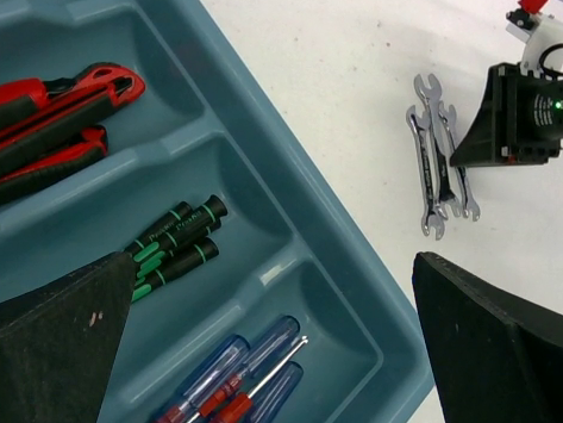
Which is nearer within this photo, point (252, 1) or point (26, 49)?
point (26, 49)

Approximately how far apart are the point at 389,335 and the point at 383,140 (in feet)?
0.760

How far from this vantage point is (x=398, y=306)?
34.3 cm

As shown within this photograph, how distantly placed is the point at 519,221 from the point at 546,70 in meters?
0.195

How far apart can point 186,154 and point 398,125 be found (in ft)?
0.885

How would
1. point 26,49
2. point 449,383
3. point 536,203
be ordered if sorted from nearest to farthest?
1. point 449,383
2. point 26,49
3. point 536,203

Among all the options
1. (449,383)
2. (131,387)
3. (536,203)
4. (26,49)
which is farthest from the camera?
(536,203)

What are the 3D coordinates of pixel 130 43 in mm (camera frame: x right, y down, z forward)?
(-121, -135, 372)

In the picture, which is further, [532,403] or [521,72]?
[521,72]

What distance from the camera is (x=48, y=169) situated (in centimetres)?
30.8

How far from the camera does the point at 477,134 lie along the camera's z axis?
491 millimetres

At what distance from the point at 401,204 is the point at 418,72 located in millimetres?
178

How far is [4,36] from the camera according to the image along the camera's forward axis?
0.295 m

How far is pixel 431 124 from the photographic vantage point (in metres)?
0.540

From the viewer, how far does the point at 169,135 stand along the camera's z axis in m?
0.341

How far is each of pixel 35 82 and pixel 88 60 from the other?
0.205 feet

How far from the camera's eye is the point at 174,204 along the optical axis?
1.208ft

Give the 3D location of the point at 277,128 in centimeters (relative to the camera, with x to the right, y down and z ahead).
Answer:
(-0.2, -6.1, 33.8)

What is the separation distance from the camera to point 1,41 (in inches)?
11.68

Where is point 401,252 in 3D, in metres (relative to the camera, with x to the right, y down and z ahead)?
(0.123, 0.041, 0.475)

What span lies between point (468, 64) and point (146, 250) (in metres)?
0.488

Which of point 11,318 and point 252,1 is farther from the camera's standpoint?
point 252,1

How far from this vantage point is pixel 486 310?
9.4 centimetres
